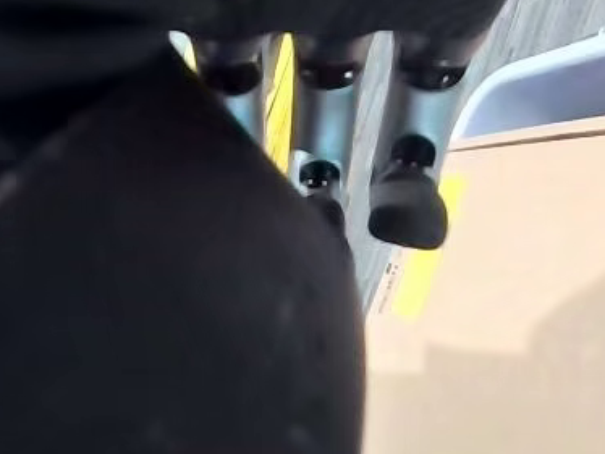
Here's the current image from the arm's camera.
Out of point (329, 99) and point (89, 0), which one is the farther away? point (329, 99)
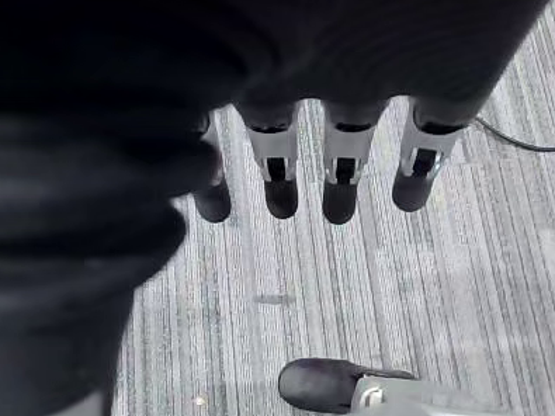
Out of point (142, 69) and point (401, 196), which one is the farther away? point (401, 196)
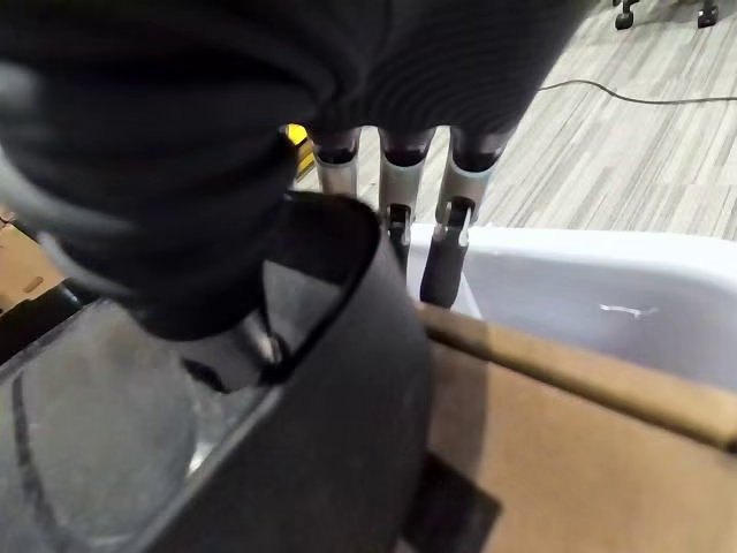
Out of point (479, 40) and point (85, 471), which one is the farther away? point (85, 471)
